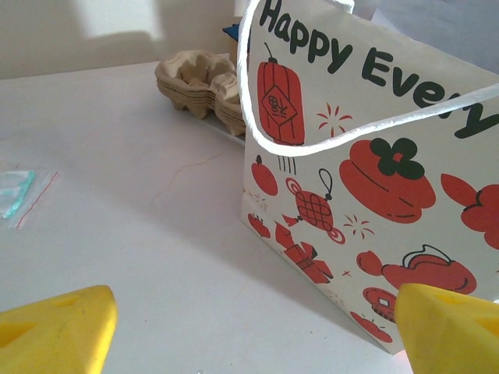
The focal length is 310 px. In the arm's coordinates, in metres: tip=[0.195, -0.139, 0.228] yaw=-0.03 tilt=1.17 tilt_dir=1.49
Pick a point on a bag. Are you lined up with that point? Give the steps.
Bag: pixel (383, 204)
Going straight down, the gripper lands: below the image
Error right in the image ~ 0.087 m
Error up in the image ~ 0.080 m
Image right, in the arm's axes = (cos(yaw), sin(yaw)) = (cos(-0.03), sin(-0.03)) = (1.000, -0.030)
Image up, in the arm's axes = (-sin(yaw), cos(yaw)) = (0.030, 1.000)
Move = error right * image right + error up * image up = 0.087 * (1.000, -0.030) + 0.080 * (0.030, 1.000) = (0.089, 0.077) m
Target = tip + move = (0.195, -0.139) + (0.089, 0.077) = (0.284, -0.062) m
Distance to move = sqrt(0.089**2 + 0.077**2) = 0.118 m
Lined up (within 0.02 m)? 0.118 >= 0.02, so no
